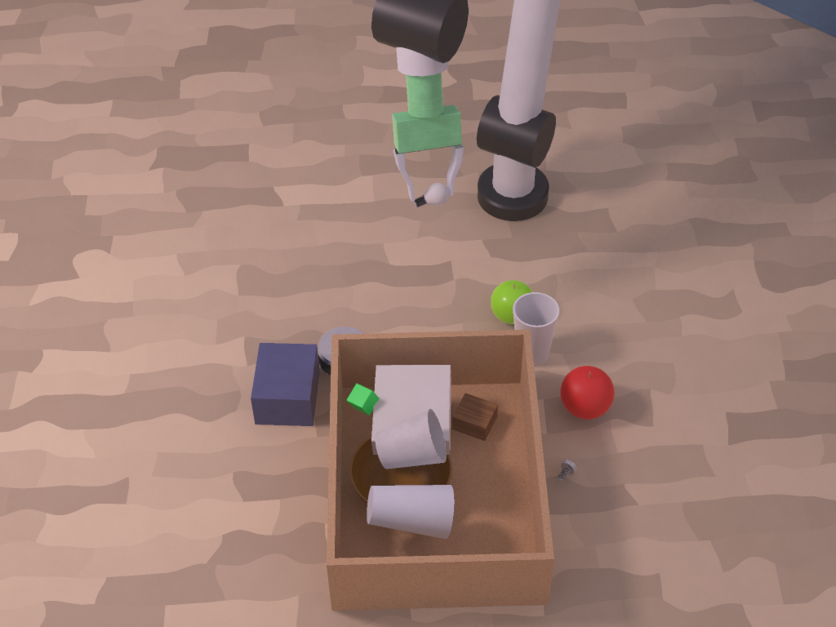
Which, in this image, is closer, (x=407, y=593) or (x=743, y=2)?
(x=407, y=593)

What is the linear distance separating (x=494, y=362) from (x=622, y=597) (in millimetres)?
415

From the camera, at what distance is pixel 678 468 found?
2.040 metres

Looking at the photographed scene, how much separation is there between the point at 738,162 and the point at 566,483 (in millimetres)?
789

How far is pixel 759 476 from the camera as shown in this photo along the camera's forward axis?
202.8cm

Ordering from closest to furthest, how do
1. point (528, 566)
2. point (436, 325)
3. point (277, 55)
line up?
point (528, 566) < point (436, 325) < point (277, 55)

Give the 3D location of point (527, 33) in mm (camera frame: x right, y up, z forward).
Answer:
(174, 444, 2167)

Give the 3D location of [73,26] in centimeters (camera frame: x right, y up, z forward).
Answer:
(-69.8, 58.2, 277.3)

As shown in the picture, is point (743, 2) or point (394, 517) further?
point (743, 2)

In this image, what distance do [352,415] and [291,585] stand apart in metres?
0.304

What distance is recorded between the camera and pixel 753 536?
1959 millimetres

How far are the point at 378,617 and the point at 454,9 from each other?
2.761ft

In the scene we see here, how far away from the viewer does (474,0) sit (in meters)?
2.817

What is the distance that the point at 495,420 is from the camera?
2094 mm

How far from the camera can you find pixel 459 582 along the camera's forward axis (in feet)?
6.034

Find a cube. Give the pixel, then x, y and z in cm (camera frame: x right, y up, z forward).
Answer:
(362, 399), at (-8.0, -12.5, 199.0)

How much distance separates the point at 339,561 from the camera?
1802 mm

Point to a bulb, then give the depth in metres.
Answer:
(433, 195), 2.034 metres

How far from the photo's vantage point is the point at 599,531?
1.969 m
